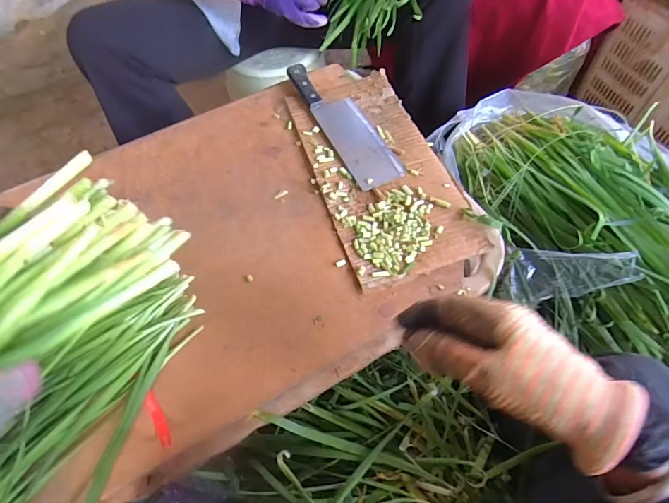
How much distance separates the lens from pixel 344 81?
2.201 ft

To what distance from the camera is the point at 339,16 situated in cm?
71.5

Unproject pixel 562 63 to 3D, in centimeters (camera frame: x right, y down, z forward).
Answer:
(48.6, -40.0, 86.3)

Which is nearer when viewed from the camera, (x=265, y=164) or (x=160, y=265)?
(x=160, y=265)

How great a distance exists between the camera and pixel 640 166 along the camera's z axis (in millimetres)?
605

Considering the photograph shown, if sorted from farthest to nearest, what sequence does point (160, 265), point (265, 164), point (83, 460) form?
1. point (265, 164)
2. point (83, 460)
3. point (160, 265)

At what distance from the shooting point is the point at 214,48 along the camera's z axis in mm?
772

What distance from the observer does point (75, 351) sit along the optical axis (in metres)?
0.407

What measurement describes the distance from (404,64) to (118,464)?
751 mm

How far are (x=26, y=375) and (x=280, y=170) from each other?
43.1 centimetres

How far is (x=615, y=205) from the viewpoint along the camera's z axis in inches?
21.43

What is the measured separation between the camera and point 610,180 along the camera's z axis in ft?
1.881

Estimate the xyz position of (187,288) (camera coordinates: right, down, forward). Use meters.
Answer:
(-0.174, 0.044, 0.477)

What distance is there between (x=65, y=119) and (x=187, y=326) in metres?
1.110

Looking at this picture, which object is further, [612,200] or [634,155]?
[634,155]

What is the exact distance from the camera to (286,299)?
474 mm

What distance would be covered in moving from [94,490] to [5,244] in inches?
13.00

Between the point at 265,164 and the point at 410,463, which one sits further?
the point at 265,164

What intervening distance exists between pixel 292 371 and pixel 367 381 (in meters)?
0.131

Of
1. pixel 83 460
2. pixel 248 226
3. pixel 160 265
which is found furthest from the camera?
pixel 248 226

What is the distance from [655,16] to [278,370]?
969 mm

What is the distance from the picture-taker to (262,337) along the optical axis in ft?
1.474

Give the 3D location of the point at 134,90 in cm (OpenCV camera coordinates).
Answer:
(-33.6, -27.1, 67.9)
